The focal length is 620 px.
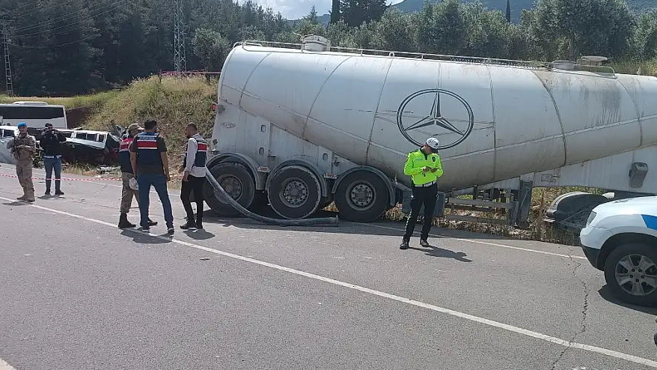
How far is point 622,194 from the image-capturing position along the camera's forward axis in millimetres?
11154

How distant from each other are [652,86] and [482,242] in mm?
4720

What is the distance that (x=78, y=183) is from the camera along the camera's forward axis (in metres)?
18.2

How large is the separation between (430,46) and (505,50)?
6358 millimetres

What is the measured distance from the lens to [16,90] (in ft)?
209

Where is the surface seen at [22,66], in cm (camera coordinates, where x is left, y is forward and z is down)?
(3116, 6426, -1206)

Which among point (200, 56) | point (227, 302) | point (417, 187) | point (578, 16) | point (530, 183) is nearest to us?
point (227, 302)

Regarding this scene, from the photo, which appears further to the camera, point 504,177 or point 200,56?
point 200,56

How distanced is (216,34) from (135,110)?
41011 millimetres

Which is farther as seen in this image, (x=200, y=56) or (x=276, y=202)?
(x=200, y=56)

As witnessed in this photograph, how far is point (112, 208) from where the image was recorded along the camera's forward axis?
13.0 meters

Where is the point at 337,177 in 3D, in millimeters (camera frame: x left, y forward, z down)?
(-166, 11740, -135)

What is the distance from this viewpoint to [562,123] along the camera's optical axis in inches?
426

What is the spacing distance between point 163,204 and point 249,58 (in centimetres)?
414

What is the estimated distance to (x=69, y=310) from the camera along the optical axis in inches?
226

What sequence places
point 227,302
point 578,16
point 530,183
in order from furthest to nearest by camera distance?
point 578,16 → point 530,183 → point 227,302

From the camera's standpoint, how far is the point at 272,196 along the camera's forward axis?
11.9 meters

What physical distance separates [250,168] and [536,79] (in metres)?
5.64

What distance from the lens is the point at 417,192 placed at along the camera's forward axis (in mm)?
9338

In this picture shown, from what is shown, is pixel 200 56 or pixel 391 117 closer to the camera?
pixel 391 117

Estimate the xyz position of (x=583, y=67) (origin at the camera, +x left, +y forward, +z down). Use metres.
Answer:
(-4.91, 11.75, -2.27)

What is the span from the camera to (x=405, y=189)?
37.2 ft

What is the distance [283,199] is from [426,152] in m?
3.54
